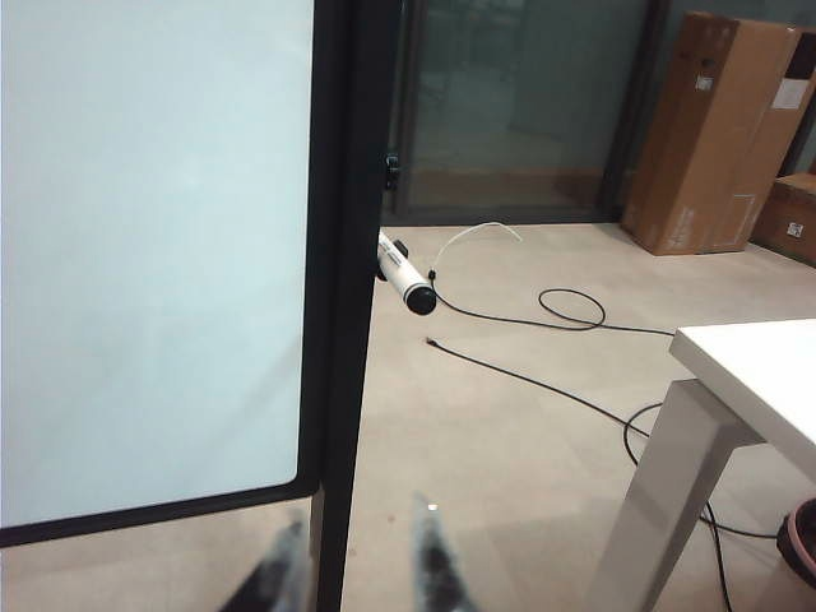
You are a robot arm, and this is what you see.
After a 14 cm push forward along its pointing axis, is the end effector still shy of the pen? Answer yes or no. Yes
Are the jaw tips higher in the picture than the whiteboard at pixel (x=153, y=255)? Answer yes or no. No
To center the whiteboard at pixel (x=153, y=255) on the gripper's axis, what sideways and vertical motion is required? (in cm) Left by 12.3 cm, then down by 4.6 cm
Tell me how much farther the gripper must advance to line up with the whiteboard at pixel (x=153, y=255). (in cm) 19.0 cm
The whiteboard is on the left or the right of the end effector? Left
